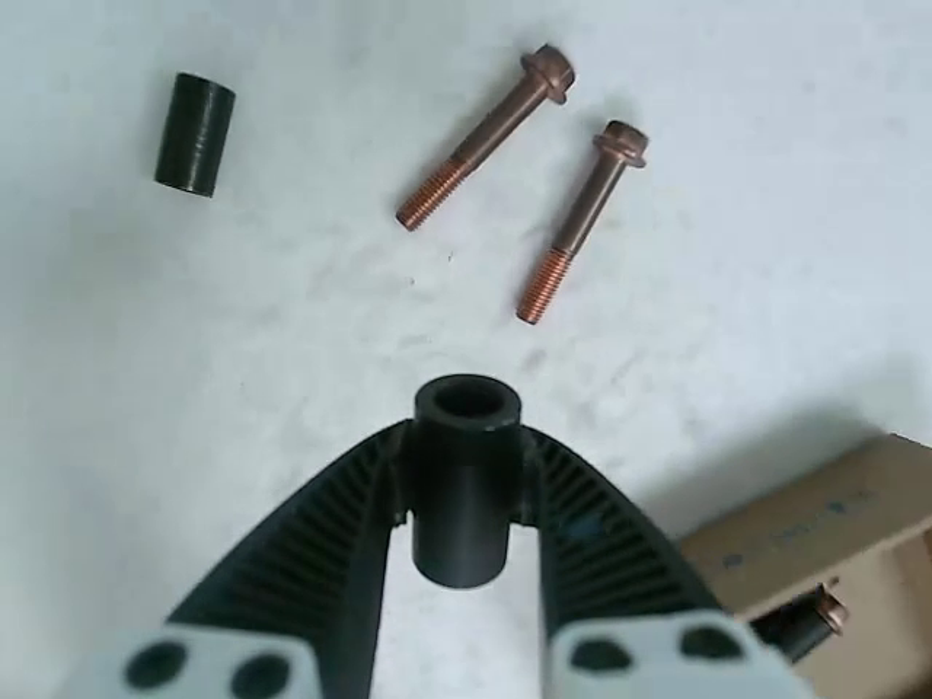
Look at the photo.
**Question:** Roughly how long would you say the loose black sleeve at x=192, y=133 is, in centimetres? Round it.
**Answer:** 3 centimeters

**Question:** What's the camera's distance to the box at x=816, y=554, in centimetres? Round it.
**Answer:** 24 centimeters

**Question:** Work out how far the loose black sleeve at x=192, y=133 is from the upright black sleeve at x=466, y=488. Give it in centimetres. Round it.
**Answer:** 14 centimeters

